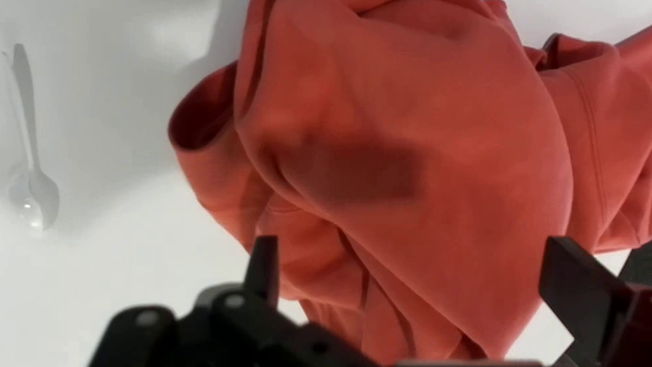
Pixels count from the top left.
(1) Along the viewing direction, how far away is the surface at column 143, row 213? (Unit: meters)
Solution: It's roughly 0.381 m from the lens.
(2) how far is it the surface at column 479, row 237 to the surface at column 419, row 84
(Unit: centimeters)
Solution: It's about 8.8 cm.
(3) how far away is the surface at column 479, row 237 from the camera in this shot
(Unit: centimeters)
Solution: Depth: 26.5 cm.
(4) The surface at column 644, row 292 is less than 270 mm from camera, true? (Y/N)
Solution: Y
